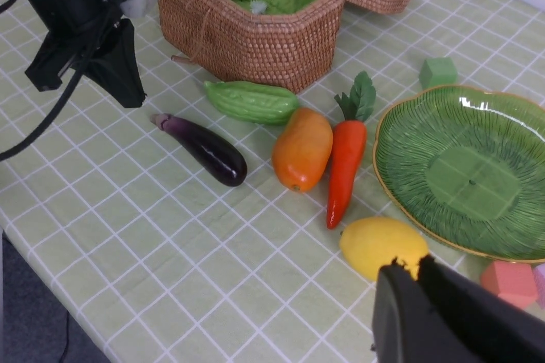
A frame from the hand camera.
Query: How wide is the eggplant seen at 212,151 where the fingers would close on it (metres)? Roughly is fine.
Result: 0.04 m.
Query: Give me the depth of the carrot seen at 356,104. (in metres) Roughly is fine.
Result: 0.59 m.
